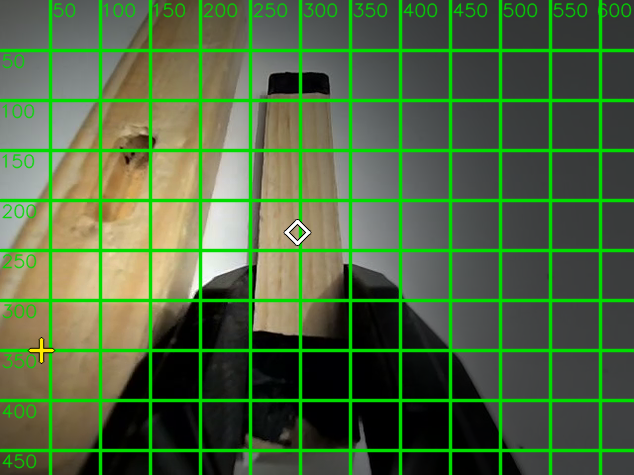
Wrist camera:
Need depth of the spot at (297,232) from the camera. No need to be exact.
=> 10 centimetres
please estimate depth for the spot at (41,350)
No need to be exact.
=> 7 centimetres
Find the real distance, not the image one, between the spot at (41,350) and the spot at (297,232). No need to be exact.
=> 7 centimetres
